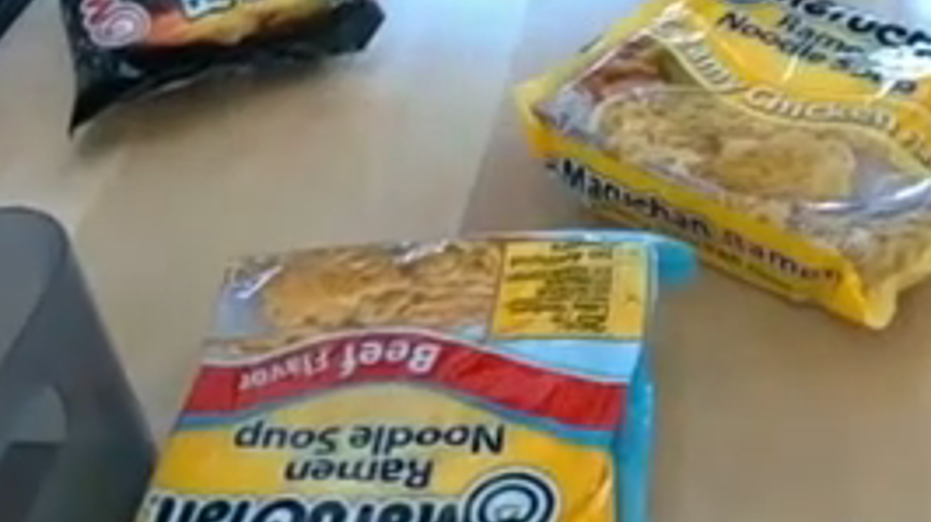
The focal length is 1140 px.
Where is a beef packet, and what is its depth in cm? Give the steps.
Position in the image: (390, 422)
Edge pixels: (165, 438), (651, 426)
Span in the image = √((651 - 165)² + (438 - 426)²) = 486 px
Physical span ≈ 12.3 cm
Distance from the camera = focal length · physical span / span in the image = 1140 · 12.3 / 486 = 28.9 cm
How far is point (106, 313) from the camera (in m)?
0.369
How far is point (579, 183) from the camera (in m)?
0.356
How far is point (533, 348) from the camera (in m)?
0.283
